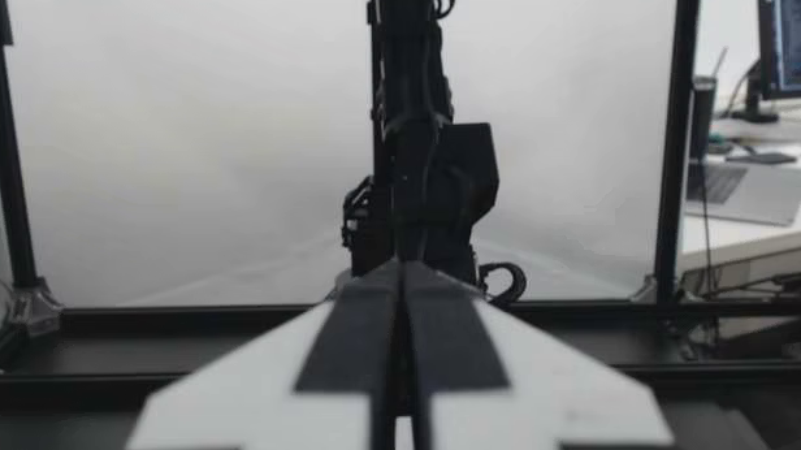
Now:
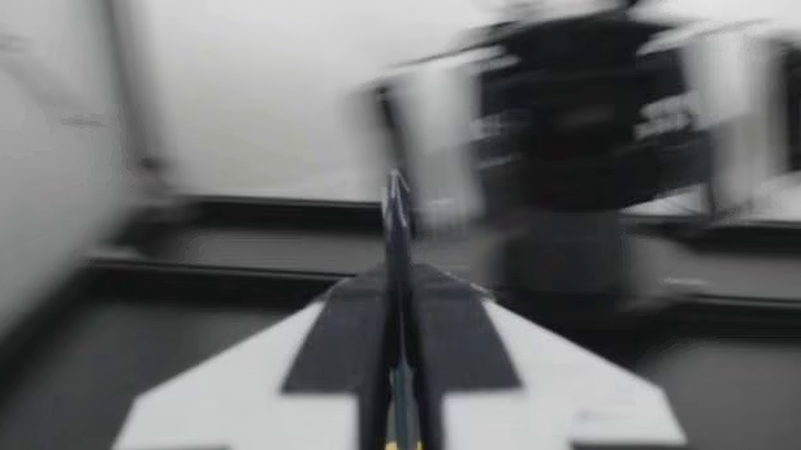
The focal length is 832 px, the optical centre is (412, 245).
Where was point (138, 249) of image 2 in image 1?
[2, 364]
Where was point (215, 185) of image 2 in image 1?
[73, 299]
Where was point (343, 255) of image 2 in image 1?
[198, 357]
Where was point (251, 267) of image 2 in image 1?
[112, 374]
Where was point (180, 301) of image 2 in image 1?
[46, 409]
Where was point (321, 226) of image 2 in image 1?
[176, 332]
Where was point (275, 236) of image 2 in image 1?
[133, 343]
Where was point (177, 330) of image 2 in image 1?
[46, 436]
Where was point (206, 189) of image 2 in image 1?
[64, 303]
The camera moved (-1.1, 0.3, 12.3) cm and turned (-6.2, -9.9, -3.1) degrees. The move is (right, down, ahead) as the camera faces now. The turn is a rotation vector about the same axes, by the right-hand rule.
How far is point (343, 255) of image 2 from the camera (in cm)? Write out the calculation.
Same point in image 1: (198, 357)
Lens distortion: small
Without the rotation = (198, 357) rotated by (6.2, 9.9, 3.1) degrees = (344, 257)
Parallax in y = 257 - 255 = 2 px, too small to triangulate
Estimated depth: about 76.5 cm
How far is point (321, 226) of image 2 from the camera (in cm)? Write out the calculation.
Same point in image 1: (176, 332)
Lens distortion: small
Without the rotation = (176, 332) rotated by (6.2, 9.9, 3.1) degrees = (325, 232)
Parallax in y = 232 - 226 = 6 px, too small to triangulate
Estimated depth: about 82.7 cm
